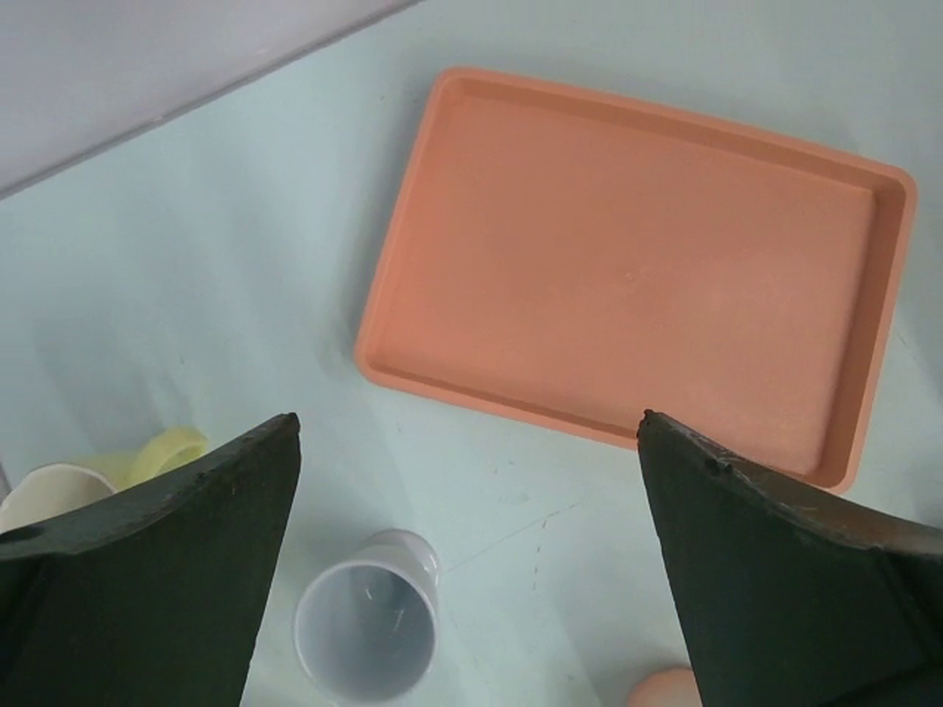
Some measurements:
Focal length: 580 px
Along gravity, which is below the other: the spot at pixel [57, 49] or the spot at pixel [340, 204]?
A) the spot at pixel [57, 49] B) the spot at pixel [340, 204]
B

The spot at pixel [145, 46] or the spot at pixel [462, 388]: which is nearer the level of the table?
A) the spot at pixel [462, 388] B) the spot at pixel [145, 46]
A

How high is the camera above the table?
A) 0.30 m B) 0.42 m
B

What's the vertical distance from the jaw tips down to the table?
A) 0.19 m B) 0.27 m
B

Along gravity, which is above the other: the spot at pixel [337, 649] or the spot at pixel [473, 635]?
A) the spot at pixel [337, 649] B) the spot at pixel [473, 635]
A

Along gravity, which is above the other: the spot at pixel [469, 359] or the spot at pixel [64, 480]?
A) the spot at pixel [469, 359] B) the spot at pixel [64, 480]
B

